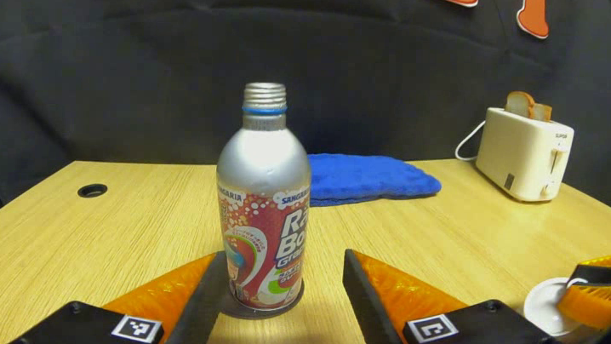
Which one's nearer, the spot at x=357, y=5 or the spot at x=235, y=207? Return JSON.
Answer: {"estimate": "spot at x=235, y=207"}
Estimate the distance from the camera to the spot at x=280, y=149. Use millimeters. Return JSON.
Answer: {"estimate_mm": 141}
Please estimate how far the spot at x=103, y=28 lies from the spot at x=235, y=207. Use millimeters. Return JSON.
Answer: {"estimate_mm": 471}
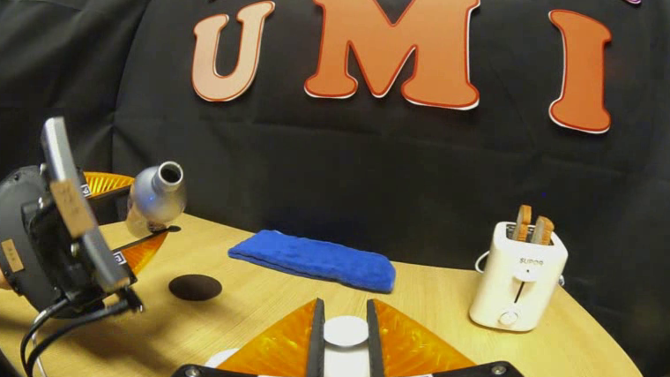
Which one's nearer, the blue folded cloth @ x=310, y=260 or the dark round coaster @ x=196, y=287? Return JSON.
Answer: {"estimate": "dark round coaster"}
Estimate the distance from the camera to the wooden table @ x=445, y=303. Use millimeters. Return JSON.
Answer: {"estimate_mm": 445}
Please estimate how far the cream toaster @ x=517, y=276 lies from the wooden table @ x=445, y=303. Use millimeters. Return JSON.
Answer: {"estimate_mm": 178}
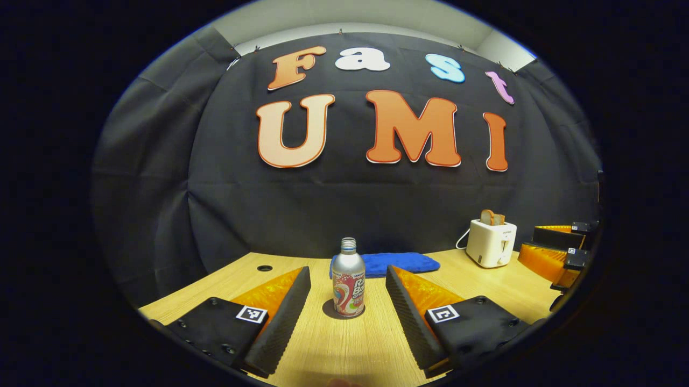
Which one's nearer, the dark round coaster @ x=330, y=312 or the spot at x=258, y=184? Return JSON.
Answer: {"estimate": "dark round coaster @ x=330, y=312"}
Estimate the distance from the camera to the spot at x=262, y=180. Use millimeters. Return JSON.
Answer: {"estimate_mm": 594}
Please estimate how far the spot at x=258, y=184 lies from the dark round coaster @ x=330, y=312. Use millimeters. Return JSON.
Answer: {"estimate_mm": 543}
